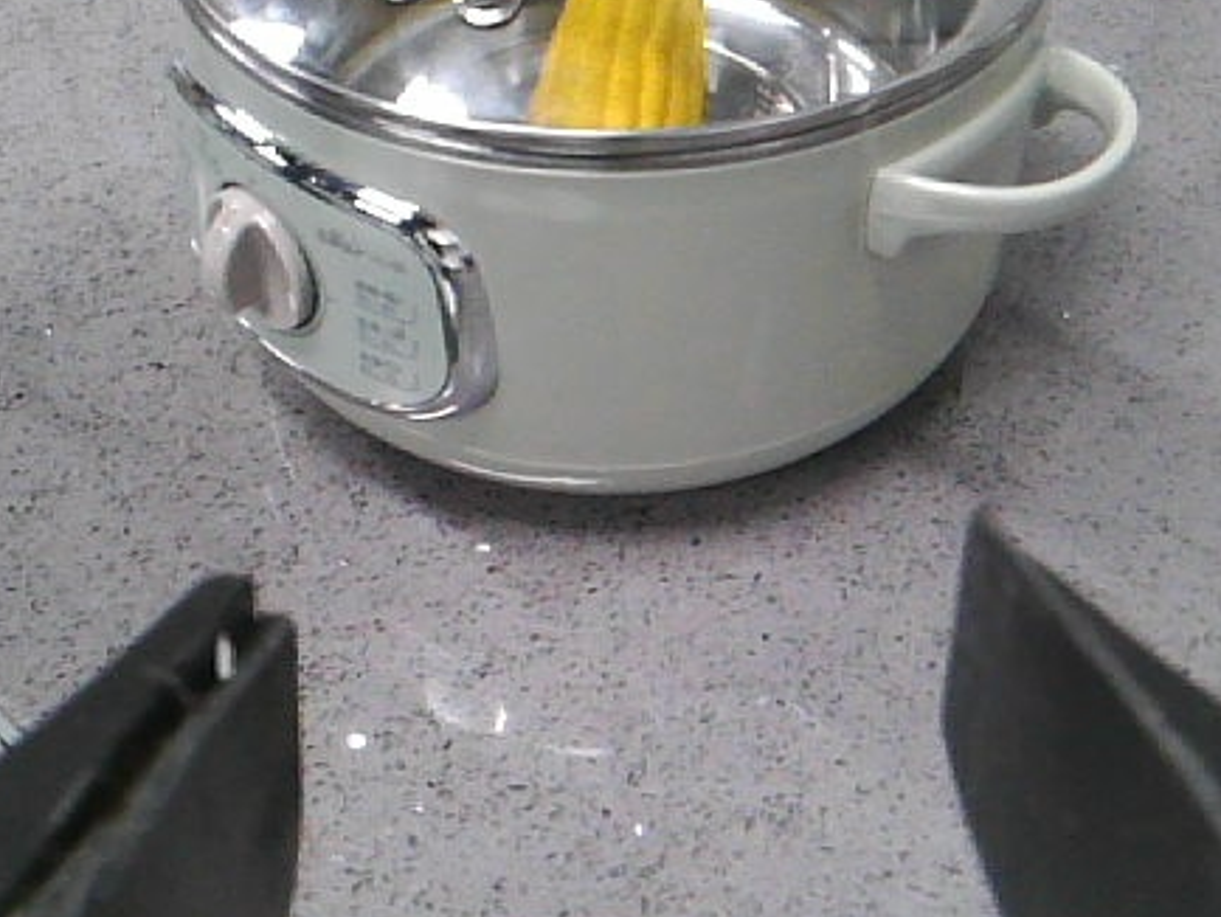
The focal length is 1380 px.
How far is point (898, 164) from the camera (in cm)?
31.3
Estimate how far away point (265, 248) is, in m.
0.335
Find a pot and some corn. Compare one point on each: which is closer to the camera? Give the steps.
Pot: at (575, 310), depth ~ 32.1 cm
Corn: at (625, 57), depth ~ 39.3 cm
Depths: 32.1 < 39.3
Answer: pot
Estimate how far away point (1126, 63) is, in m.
0.551
